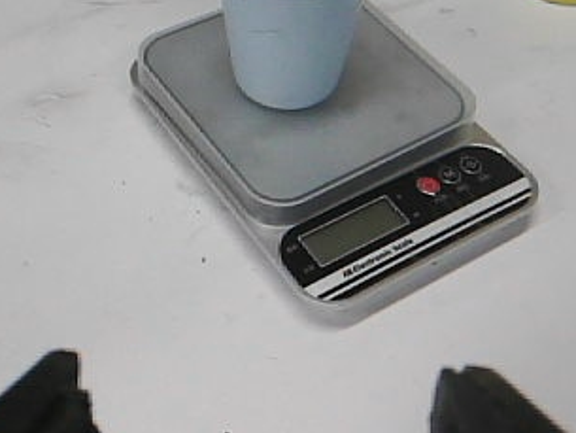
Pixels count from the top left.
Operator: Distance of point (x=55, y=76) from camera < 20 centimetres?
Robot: No
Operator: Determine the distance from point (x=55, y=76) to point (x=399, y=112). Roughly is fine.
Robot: 21 centimetres
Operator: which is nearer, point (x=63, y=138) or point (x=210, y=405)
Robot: Point (x=210, y=405)
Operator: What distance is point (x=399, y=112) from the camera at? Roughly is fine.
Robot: 48 centimetres
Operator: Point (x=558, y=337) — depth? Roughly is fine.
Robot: 44 centimetres
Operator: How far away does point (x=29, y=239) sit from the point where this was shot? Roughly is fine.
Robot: 47 centimetres
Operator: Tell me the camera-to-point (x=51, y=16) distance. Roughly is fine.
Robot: 58 centimetres
